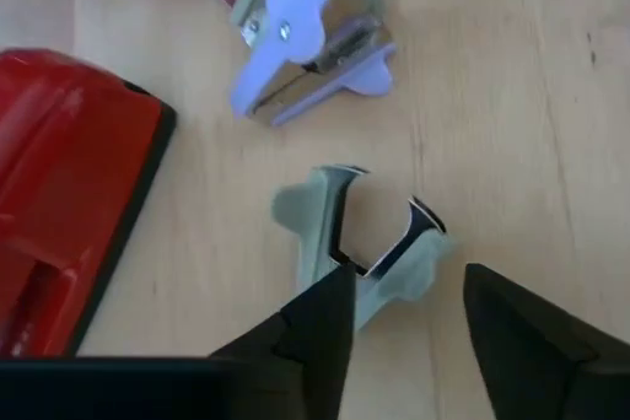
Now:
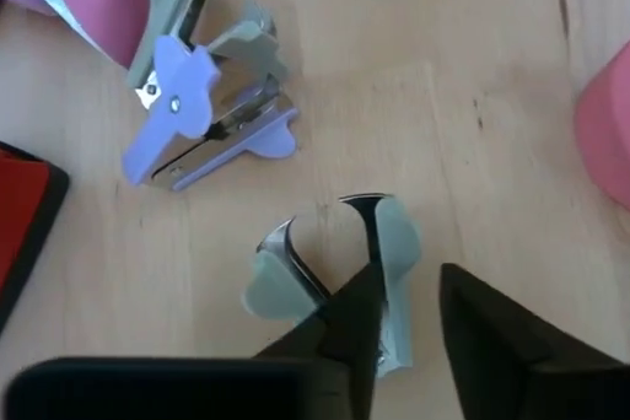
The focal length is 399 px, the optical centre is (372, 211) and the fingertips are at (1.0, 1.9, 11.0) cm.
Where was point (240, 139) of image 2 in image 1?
[337, 74]
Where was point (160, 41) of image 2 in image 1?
out of view
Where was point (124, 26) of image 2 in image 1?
out of view
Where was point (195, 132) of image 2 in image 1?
[305, 56]
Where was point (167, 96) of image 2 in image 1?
[277, 23]
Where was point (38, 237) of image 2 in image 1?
[151, 168]
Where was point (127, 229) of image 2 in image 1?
[227, 164]
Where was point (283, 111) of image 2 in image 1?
[381, 45]
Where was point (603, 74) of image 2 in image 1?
out of view
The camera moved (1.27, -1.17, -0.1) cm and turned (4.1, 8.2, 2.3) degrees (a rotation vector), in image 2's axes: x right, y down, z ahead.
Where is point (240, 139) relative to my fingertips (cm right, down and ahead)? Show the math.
In image 1: (337, 74)
Lens distortion: small
With the camera's turn undone = (337, 74) rotated by (-4.1, -8.2, -2.3) degrees = (275, 105)
Shift in x = 275 − 240 = 35 px
Pixels from centre = 275 − 372 = -97 px
Depth = (focal length × move right − pixels from centre × move ahead) ÷ shift = (399 × 1.27 − (-97) × (-0.1)) ÷ 35 = (506.73 − 9.7) ÷ 35 = 497.03 ÷ 35 = 14.2 cm
Right of the camera = (x − centre x) × depth ÷ focal length = (240 − 372) × 14.2 ÷ 399 = -4.7 cm
Down from the camera = (y − centre y) × depth ÷ focal length = (139 − 211) × 14.2 ÷ 399 = -2.6 cm
From the fingertips = (right, down, depth) − fingertips = (-4.7, -2.6, 14.2) − (1.0, 1.9, 11.0) = (-5.7, -4.5, 3.2) cm
Would closing now pinch that exact spot? no
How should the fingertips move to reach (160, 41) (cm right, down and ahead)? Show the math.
In image 1: out of view, so can't triangulate
Depth by eye ≈ 11.4 cm
Right of the camera = (x − centre x) × depth ÷ focal length = (160 − 372) × 11.4 ÷ 399 = -6.1 cm
Down from the camera = (y − centre y) × depth ÷ focal length = (41 − 211) × 11.4 ÷ 399 = -4.9 cm
From the fingertips = (right, down, depth) − fingertips = (-6.1, -4.9, 11.4) − (1.0, 1.9, 11.0) = (-7.1, -6.8, 0.4) cm
Would closing now pinch that exact spot? no
